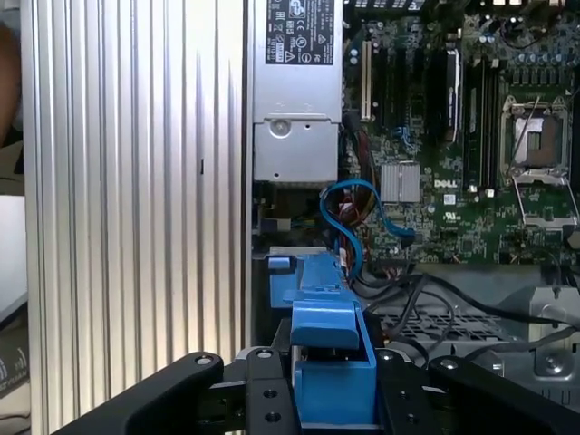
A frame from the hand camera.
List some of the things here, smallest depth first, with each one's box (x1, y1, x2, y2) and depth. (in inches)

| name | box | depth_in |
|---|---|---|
| silver power supply | [253, 0, 343, 183] | 10.3 |
| black cable | [464, 326, 577, 361] | 11.7 |
| black cable | [391, 336, 430, 366] | 13.2 |
| black cable | [428, 275, 570, 324] | 15.0 |
| green motherboard | [343, 14, 580, 265] | 15.3 |
| blue cable | [320, 179, 415, 278] | 16.1 |
| black cable | [356, 274, 392, 289] | 16.1 |
| black cable | [364, 285, 408, 313] | 16.6 |
| black cable | [353, 276, 420, 312] | 16.6 |

